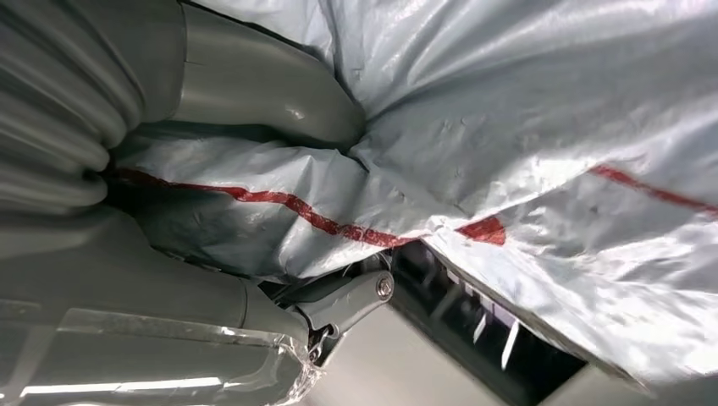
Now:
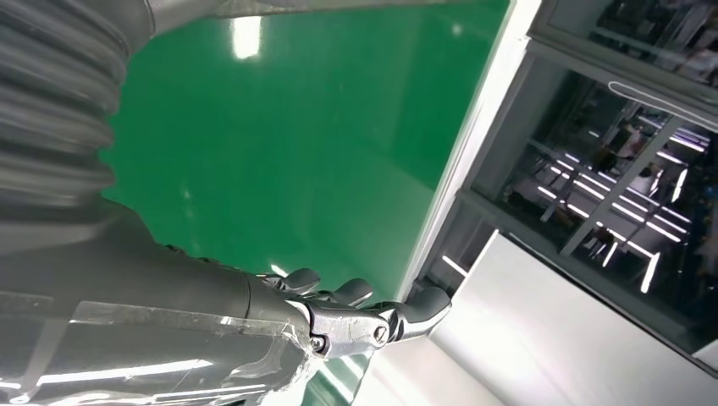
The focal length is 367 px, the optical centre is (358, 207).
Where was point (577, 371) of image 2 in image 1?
out of view
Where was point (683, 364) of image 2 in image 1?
out of view
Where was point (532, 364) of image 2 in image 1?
out of view
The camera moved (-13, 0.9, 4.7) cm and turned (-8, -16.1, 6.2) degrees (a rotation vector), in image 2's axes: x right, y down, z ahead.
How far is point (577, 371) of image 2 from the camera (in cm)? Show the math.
In image 1: out of view, so can't triangulate
Depth ≈ 280.9 cm
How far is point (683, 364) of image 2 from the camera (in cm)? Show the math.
In image 1: out of view, so can't triangulate
Depth ≈ 236.6 cm
